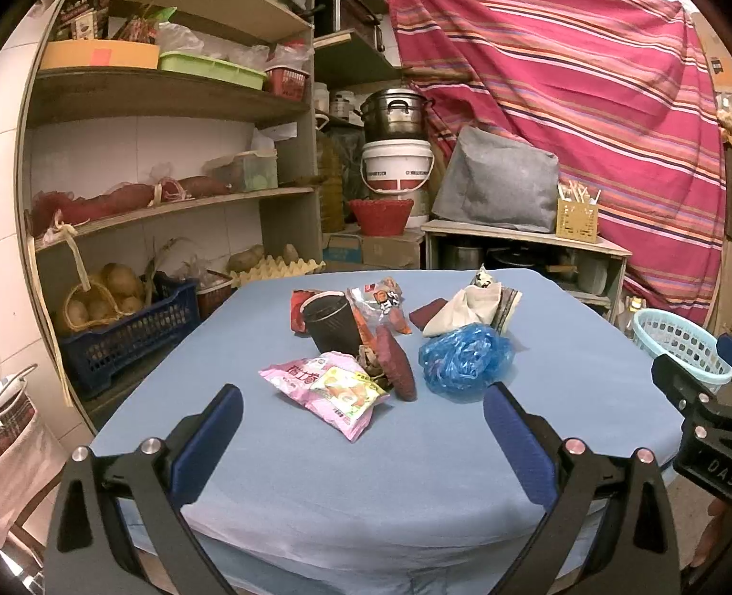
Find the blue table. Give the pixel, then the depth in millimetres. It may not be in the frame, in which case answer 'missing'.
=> x=409, y=472, 204 millimetres
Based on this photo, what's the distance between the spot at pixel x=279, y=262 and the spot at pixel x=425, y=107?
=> 905 millimetres
